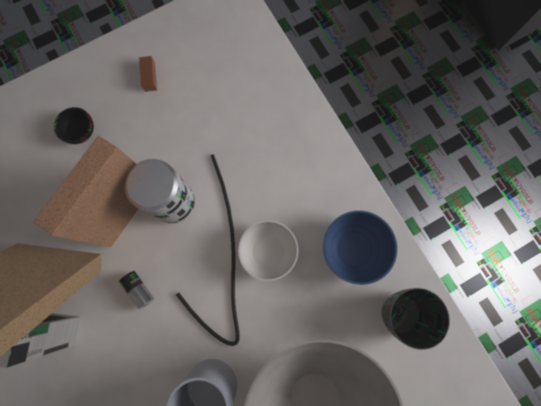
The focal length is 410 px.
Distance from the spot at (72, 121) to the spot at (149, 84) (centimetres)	13.4
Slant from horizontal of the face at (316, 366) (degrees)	56
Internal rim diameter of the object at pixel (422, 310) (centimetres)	7.2
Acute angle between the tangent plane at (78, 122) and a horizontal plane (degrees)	1
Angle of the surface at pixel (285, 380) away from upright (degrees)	33
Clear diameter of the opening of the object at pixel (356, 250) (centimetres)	9.6
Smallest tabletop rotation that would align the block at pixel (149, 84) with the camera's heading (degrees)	7
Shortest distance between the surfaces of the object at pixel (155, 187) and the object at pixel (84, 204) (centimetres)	0.5
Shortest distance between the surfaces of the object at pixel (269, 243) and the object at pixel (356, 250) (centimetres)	3.4
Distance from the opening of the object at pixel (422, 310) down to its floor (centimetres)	7.5
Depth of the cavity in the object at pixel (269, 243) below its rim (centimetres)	3.4
